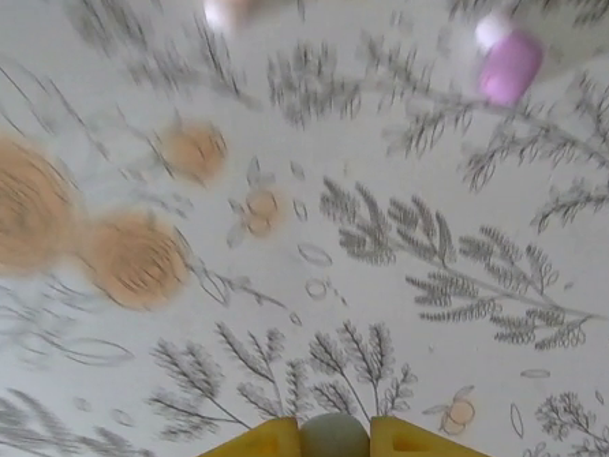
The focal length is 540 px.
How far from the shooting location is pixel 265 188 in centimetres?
16.5

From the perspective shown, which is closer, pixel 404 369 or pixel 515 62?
pixel 515 62

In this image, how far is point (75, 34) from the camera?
154mm

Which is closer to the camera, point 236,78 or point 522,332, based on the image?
point 236,78

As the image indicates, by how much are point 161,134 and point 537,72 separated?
119mm

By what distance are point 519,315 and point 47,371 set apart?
0.511ft

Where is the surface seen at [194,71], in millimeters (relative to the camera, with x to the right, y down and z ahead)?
(-32, -46, 159)

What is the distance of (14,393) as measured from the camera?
0.549ft

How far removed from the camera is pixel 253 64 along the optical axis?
0.524 feet

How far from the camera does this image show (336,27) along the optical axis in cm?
16.0

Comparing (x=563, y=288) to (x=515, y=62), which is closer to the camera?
(x=515, y=62)

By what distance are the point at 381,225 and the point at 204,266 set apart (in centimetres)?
5.7

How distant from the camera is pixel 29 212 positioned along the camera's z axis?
16.0cm

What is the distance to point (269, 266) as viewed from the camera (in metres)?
0.169

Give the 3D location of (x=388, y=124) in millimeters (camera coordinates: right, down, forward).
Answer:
(26, -32, 166)

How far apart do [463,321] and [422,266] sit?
0.025m

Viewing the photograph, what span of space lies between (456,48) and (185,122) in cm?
8.6

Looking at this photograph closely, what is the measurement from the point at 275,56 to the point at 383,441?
118 millimetres

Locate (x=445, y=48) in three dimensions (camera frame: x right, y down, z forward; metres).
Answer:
(0.044, -0.056, 0.164)

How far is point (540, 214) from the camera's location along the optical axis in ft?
0.574

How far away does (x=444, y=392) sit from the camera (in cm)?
18.1
